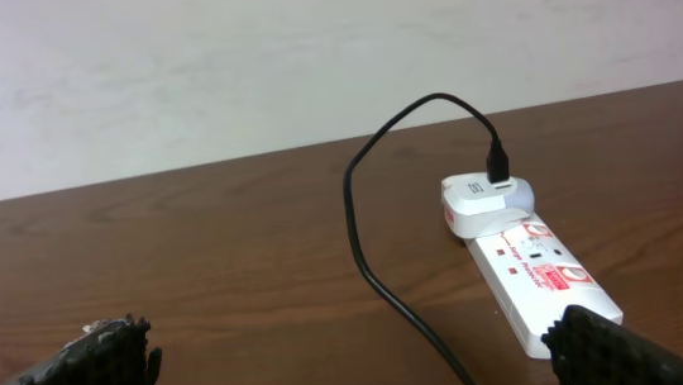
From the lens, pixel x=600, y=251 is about 34 cm away.
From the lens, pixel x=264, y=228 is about 44 cm away.
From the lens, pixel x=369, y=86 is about 59 cm away.
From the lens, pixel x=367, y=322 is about 31 cm away.
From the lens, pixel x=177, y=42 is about 54 cm away.
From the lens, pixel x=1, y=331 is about 37 cm away.
